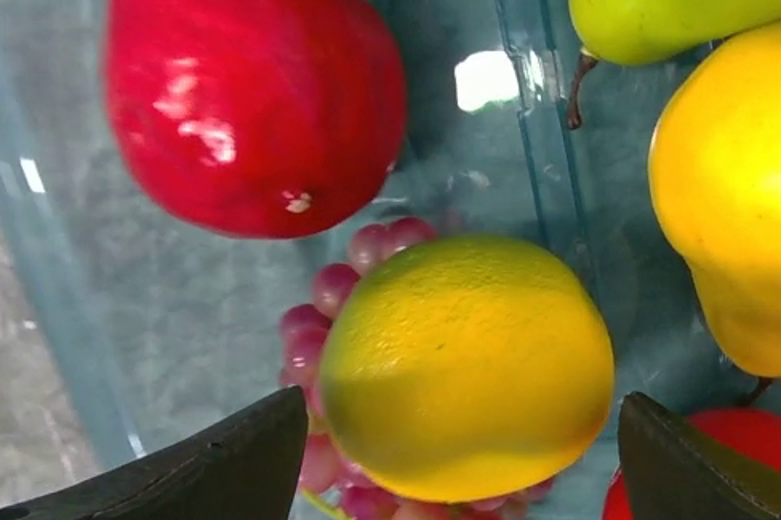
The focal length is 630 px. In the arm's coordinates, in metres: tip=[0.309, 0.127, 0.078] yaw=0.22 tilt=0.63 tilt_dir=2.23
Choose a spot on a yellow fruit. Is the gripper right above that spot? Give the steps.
Yellow fruit: pixel (469, 356)
Going straight down, the gripper lands at: (457, 407)
Gap right in the image ≈ 0.006 m
Gap up in the image ≈ 0.016 m
Image right, in the arm's axes = (cos(yaw), sin(yaw)) = (cos(0.22), sin(0.22)) = (0.976, 0.218)
Image up, in the arm's axes = (-sin(yaw), cos(yaw)) = (-0.218, 0.976)
Move = gap right × image right + gap up × image up = 0.006 × (0.976, 0.218) + 0.016 × (-0.218, 0.976) = (0.002, 0.017) m
Goal = tip + move = (0.309, 0.127) + (0.002, 0.017) = (0.311, 0.144) m
Length of the move = √(0.002² + 0.017²) = 0.017 m
Lined up (within 0.02 m)? 0.017 < 0.02, so yes
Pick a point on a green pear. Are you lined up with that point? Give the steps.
Green pear: pixel (647, 5)
Going straight down, the gripper lands at: (457, 407)
Gap right in the image ≈ 0.035 m
Gap up in the image ≈ 0.088 m
Image right, in the arm's axes = (cos(yaw), sin(yaw)) = (cos(0.22), sin(0.22)) = (0.976, 0.218)
Image up, in the arm's axes = (-sin(yaw), cos(yaw)) = (-0.218, 0.976)
Move = gap right × image right + gap up × image up = 0.035 × (0.976, 0.218) + 0.088 × (-0.218, 0.976) = (0.015, 0.094) m
Goal = tip + move = (0.309, 0.127) + (0.015, 0.094) = (0.324, 0.221) m
Length of the move = √(0.015² + 0.094²) = 0.095 m
Lined up (within 0.02 m)? 0.095 ≥ 0.02, so no
